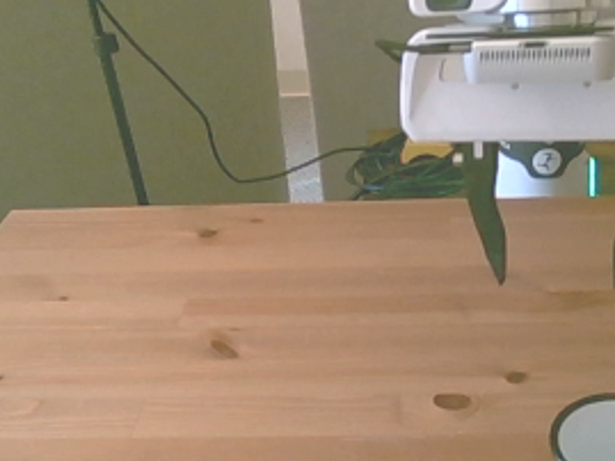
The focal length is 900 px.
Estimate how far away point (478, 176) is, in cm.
59.3
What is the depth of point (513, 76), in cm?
56.0
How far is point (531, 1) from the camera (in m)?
0.519
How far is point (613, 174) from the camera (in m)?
0.566
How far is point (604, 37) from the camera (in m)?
0.537
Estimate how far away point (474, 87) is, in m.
0.569
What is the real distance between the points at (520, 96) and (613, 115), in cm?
5.9
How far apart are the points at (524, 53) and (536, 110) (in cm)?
3.6
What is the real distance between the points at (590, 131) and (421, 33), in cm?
12.2
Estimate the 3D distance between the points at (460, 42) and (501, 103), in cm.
4.6
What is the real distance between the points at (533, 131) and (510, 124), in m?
0.015
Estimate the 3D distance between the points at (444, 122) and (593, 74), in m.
0.098
